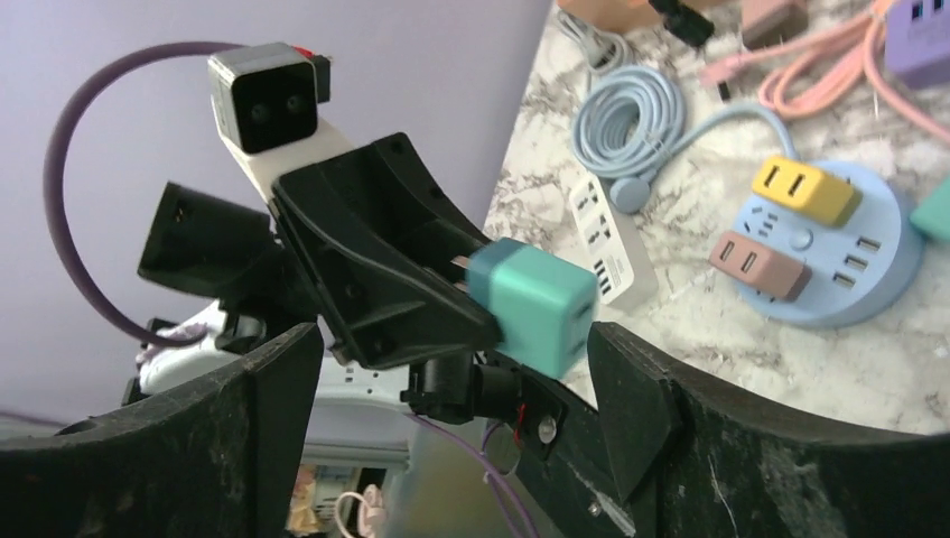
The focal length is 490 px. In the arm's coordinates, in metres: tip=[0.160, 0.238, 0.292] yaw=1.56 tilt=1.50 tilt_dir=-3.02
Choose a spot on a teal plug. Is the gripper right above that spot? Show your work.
Teal plug: at (529, 286)
Spot straight below the gripper: (903, 431)
Error right in the image ~ -0.001 m
Error up in the image ~ 0.025 m
Image right, in the arm's axes = (cos(yaw), sin(yaw)) = (cos(1.56), sin(1.56)) = (0.011, 1.000)
Image up, in the arm's axes = (-sin(yaw), cos(yaw)) = (-1.000, 0.011)
Move = error right * image right + error up * image up = -0.001 * (0.011, 1.000) + 0.025 * (-1.000, 0.011) = (-0.025, -0.001) m
Target = tip + move = (0.160, 0.238) + (-0.025, -0.001) = (0.135, 0.237) m
Length of the move = sqrt((-0.025)**2 + (-0.001)**2) = 0.025 m
Lined up (within 0.02 m)? 0.025 >= 0.02, so no
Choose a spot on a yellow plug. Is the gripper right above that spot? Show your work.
Yellow plug: at (793, 184)
Spot straight below the gripper: (903, 431)
Error right in the image ~ 0.028 m (measured parallel to the ground, though from here the point appears left of the landing spot)
Error up in the image ~ 0.128 m
Image right, in the arm's axes = (cos(yaw), sin(yaw)) = (cos(1.56), sin(1.56)) = (0.011, 1.000)
Image up, in the arm's axes = (-sin(yaw), cos(yaw)) = (-1.000, 0.011)
Move = error right * image right + error up * image up = 0.028 * (0.011, 1.000) + 0.128 * (-1.000, 0.011) = (-0.128, 0.029) m
Target = tip + move = (0.160, 0.238) + (-0.128, 0.029) = (0.032, 0.267) m
Length of the move = sqrt((-0.128)**2 + 0.029**2) = 0.131 m
Lined up (within 0.02 m)? 0.131 >= 0.02, so no
